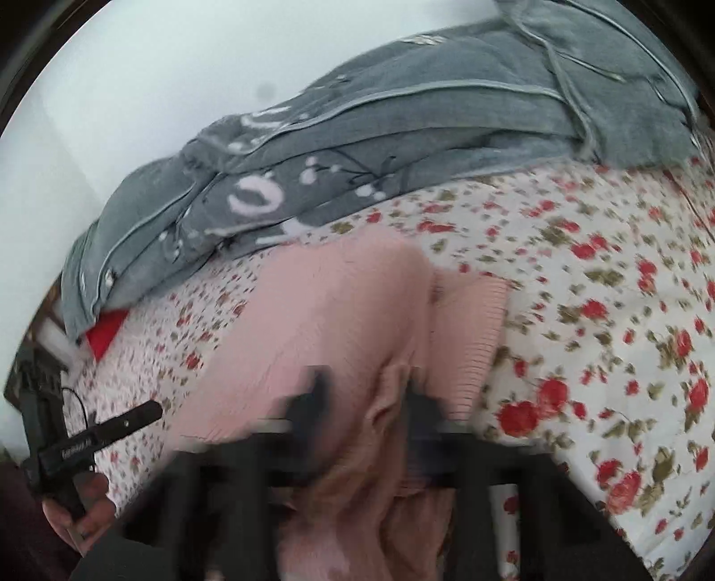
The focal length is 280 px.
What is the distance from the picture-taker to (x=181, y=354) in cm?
34.2

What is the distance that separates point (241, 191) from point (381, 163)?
0.21 m

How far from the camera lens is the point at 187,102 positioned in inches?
19.34

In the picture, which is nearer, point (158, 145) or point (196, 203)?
point (196, 203)

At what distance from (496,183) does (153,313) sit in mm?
739

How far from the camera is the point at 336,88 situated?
1.072 ft

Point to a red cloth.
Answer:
[105, 335]

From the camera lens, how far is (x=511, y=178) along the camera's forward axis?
26.1cm

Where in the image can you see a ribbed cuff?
(474, 322)

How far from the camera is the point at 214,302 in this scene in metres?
0.40

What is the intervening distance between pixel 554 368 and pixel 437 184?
254mm

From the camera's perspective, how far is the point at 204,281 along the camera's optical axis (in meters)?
0.48

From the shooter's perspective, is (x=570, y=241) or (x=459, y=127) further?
(x=459, y=127)

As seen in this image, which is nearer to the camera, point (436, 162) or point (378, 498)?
point (378, 498)

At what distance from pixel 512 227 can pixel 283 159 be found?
1.009 feet

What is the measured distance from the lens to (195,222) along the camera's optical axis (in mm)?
402

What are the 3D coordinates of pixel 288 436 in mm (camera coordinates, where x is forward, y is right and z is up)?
(80, -24, -43)

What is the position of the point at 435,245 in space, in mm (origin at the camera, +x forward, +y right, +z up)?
(247, 67, 55)

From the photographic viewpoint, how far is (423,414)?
0.09 m
